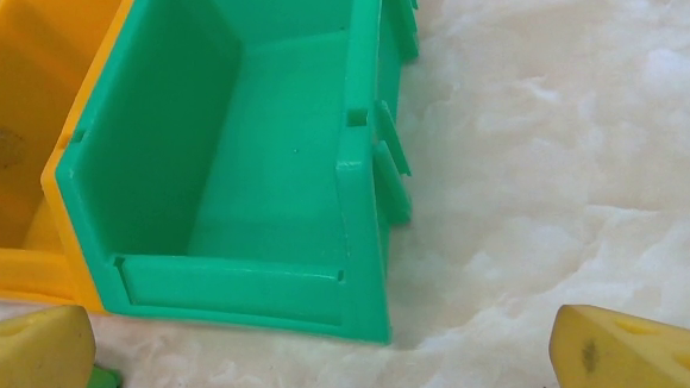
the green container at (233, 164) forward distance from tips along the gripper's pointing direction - 6.0 inches.
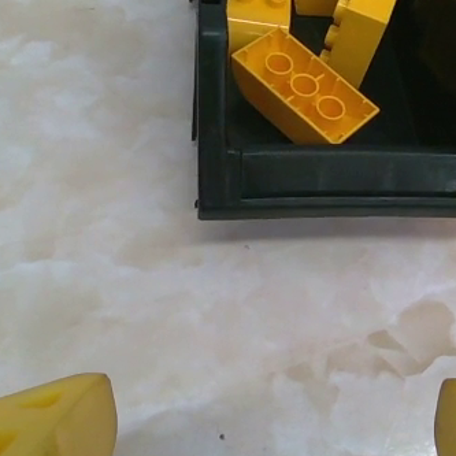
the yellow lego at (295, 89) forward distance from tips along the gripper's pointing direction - 6.6 inches.
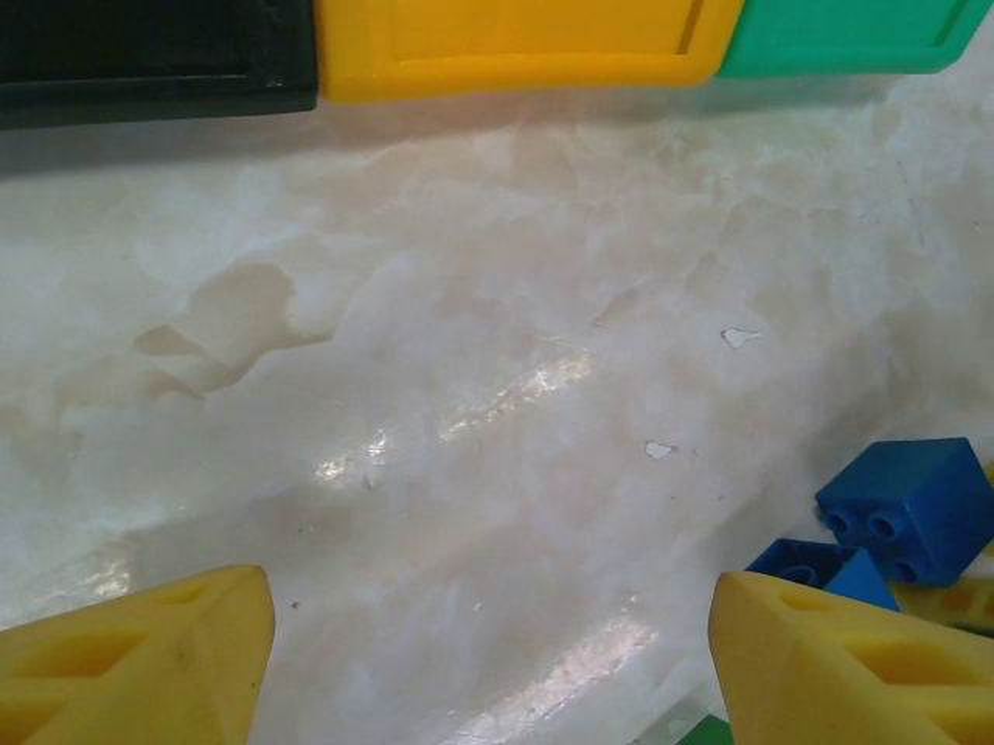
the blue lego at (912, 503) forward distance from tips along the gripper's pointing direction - 3.1 inches.
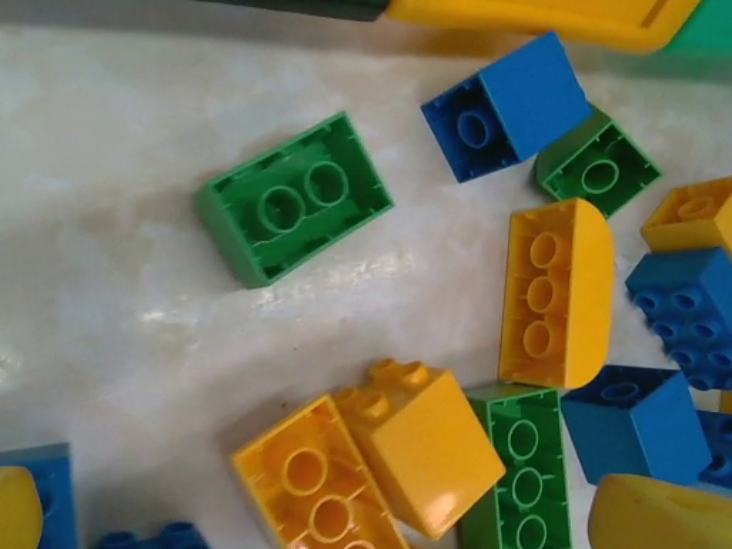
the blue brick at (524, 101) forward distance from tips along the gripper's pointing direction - 4.7 inches.
